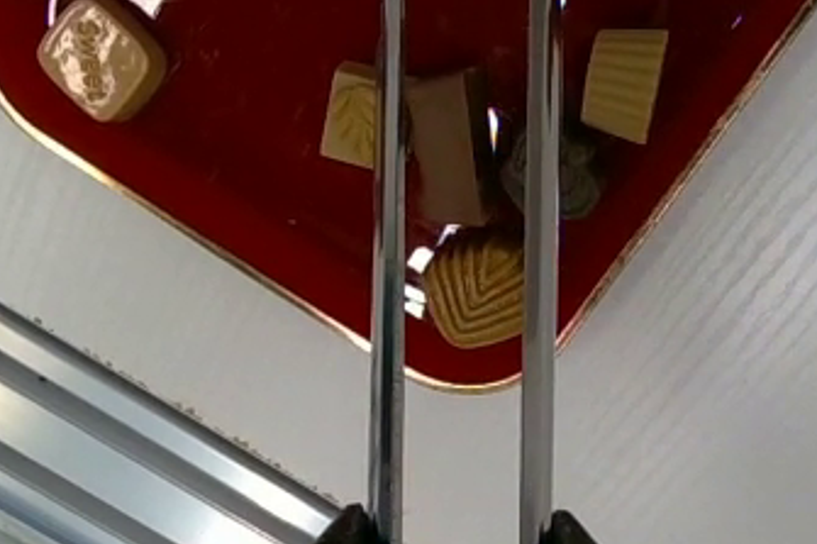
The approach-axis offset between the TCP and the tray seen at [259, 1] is 5.7 in.
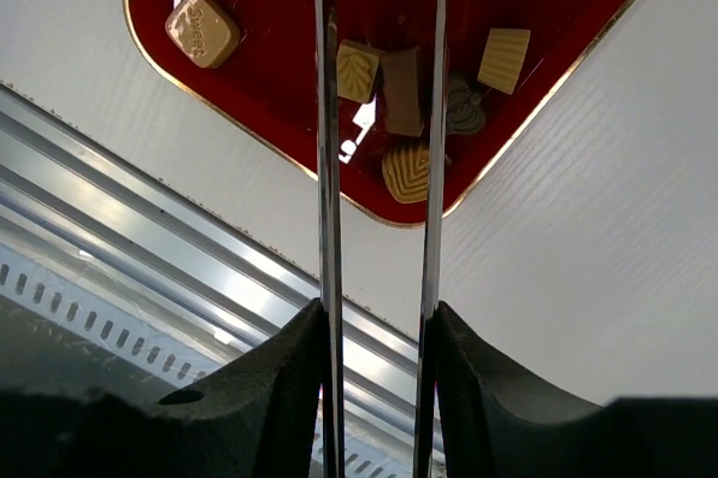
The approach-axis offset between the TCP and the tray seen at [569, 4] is 4.7 in.
